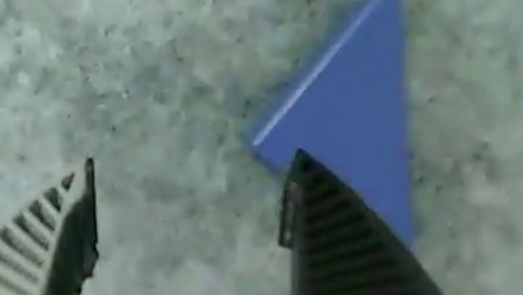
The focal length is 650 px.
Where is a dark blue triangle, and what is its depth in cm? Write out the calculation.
Position in the image: (356, 96)
Edges: (263, 114), (406, 106)
Apparent size = √((406 − 263)² + (114 − 106)²) = 143 px
Real size ≈ 3.0 cm
Depth = focal length × real size ÷ apparent size = 650 × 3.0 ÷ 143 = 13.6 cm
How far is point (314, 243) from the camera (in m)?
0.103
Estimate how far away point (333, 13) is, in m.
0.145
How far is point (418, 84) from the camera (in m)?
0.149
